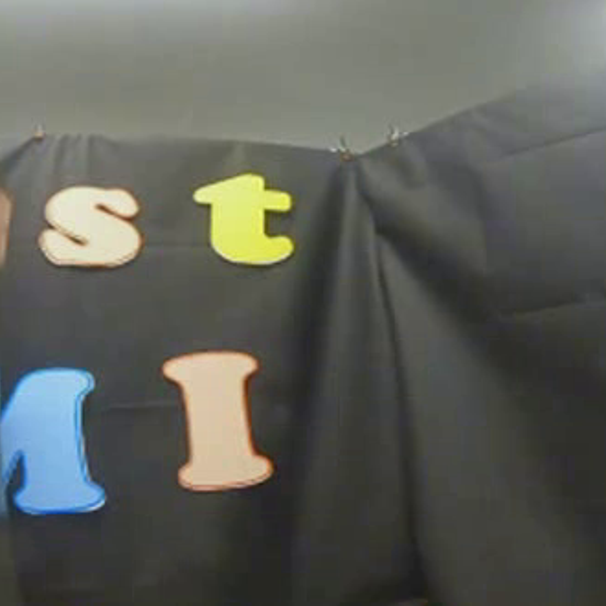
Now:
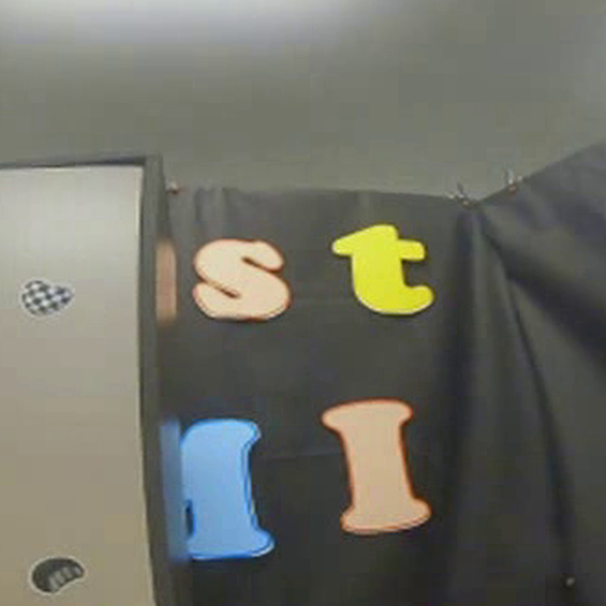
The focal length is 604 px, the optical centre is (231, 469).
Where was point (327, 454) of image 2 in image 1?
[165, 406]
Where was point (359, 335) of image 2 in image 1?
[209, 285]
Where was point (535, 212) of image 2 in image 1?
[412, 167]
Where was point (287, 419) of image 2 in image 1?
[125, 369]
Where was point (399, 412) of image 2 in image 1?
[243, 364]
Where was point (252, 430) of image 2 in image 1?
[87, 380]
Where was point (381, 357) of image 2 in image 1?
[230, 308]
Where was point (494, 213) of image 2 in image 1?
[371, 168]
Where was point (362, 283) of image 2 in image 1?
[220, 232]
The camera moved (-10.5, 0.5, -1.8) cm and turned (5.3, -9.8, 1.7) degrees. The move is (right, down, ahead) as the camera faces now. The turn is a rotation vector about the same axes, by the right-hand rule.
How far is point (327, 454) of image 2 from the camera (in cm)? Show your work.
Same point in image 1: (165, 406)
Lens distortion: too large to triangulate
Depth by eye ≈ 101.5 cm
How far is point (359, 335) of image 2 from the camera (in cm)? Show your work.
Same point in image 1: (209, 285)
Lens distortion: too large to triangulate
Depth by eye ≈ 104.9 cm
